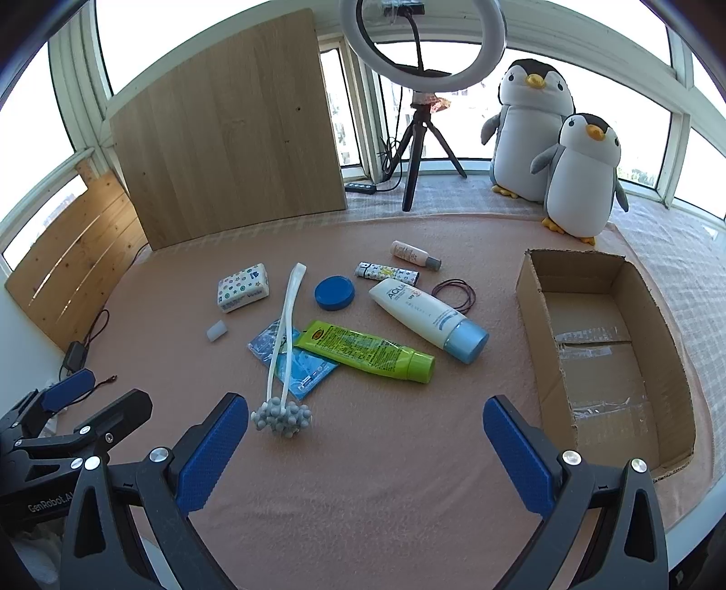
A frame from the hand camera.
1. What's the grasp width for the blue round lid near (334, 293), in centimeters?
The blue round lid near (334, 293): about 4.9cm.
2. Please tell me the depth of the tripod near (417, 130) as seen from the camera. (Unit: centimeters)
The camera is 40.3cm from the tripod near (417, 130).
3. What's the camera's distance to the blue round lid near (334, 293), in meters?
It's about 0.346m away.
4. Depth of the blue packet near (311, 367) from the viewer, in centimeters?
The camera is 29.2cm from the blue packet near (311, 367).
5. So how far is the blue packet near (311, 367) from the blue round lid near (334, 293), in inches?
About 3.9in, straight-line.
